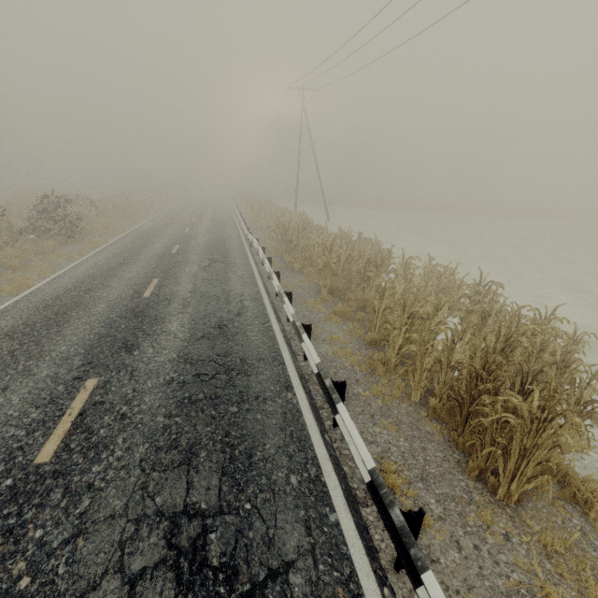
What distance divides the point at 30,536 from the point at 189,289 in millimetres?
7458

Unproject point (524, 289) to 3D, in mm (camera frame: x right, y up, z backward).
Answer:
(11267, 490, -14930)

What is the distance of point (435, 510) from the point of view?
380 centimetres

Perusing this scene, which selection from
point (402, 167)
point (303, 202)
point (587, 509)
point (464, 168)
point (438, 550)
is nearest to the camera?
point (438, 550)

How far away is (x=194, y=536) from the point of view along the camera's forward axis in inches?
124

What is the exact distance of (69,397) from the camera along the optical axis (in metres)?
4.93

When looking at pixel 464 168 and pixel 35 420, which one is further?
pixel 464 168

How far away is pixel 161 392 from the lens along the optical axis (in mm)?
5164

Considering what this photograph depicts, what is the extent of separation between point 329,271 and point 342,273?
2.18 m

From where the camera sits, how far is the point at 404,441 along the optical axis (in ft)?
15.8

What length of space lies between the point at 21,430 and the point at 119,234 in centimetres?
1755

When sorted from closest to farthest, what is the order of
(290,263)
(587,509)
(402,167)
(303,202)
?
(587,509) < (290,263) < (303,202) < (402,167)

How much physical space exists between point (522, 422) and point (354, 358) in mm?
3490

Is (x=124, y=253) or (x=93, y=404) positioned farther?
(x=124, y=253)

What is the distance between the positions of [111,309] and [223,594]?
7.37m

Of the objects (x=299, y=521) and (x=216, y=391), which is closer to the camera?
(x=299, y=521)

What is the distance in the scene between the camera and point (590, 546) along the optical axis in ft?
11.5

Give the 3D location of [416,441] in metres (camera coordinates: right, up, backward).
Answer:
(1.89, -2.30, -4.82)

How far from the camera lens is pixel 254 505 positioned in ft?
11.6

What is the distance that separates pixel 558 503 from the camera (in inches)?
153

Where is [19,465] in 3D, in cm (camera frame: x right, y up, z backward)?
(-352, -210, -376)

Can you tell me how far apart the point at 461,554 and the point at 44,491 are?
483 centimetres

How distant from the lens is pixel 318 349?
23.9 ft
